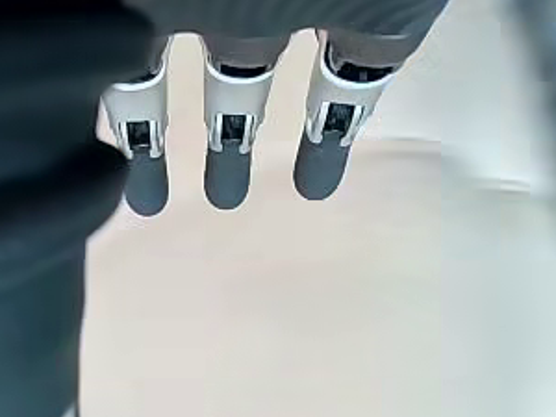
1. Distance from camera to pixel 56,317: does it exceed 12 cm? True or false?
false
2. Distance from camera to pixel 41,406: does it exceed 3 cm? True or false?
true
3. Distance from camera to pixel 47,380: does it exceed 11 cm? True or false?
false
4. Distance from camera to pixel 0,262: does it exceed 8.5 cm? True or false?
false
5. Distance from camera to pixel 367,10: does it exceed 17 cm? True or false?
false
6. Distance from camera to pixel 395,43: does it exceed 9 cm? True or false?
true
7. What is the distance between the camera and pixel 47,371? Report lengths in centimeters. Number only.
5.8
